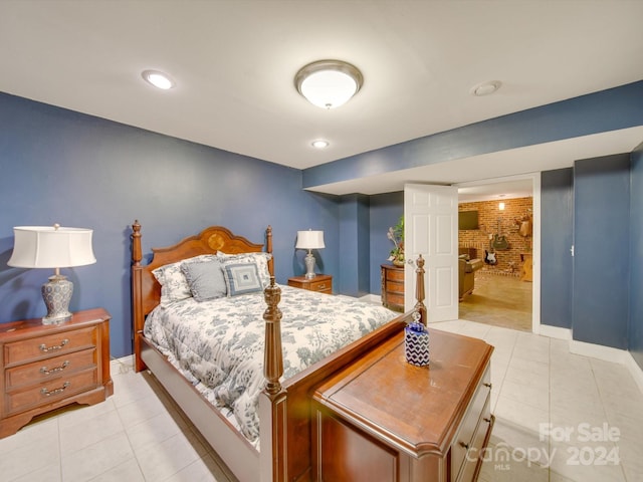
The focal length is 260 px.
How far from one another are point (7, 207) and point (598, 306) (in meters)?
5.45

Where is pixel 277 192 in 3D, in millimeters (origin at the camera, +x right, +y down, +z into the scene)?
(-668, -745, 3957)

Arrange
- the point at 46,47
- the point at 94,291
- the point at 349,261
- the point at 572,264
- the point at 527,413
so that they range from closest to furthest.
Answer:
the point at 46,47 < the point at 527,413 < the point at 94,291 < the point at 572,264 < the point at 349,261

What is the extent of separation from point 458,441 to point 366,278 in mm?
3942

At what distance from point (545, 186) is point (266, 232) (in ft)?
12.2

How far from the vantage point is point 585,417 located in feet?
5.98

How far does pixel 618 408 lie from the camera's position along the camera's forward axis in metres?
1.91

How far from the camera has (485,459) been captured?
153 centimetres

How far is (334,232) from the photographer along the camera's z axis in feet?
16.3

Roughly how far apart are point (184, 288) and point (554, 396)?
131 inches

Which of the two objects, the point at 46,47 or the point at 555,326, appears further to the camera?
the point at 555,326

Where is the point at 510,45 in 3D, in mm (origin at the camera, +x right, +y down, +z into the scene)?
(1102, -1137, 1507)

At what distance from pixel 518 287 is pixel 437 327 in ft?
12.1

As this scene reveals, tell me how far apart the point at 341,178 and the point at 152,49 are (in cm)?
255

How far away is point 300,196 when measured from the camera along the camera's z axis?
4.31 metres

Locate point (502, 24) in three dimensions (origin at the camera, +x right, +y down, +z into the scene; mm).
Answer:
(951, -1136, 1358)

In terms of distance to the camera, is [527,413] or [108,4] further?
[527,413]

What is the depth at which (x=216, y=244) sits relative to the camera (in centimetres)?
318

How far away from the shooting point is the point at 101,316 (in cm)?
210

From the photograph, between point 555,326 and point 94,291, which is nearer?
point 94,291

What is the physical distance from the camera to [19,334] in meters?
1.74

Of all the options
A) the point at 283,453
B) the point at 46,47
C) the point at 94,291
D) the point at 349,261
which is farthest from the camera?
the point at 349,261

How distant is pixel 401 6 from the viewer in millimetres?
1253
